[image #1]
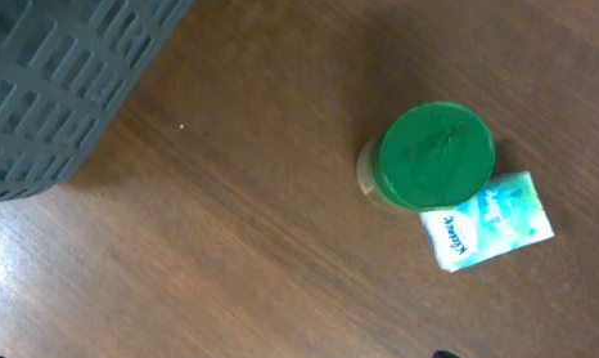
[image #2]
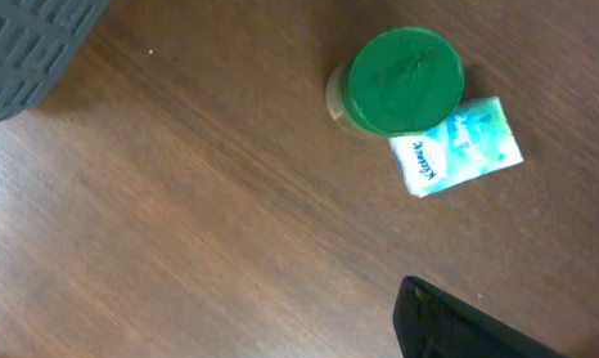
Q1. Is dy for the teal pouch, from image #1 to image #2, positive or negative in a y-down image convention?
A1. Negative.

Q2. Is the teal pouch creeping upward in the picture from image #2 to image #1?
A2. No.

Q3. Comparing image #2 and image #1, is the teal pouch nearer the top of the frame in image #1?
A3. No.

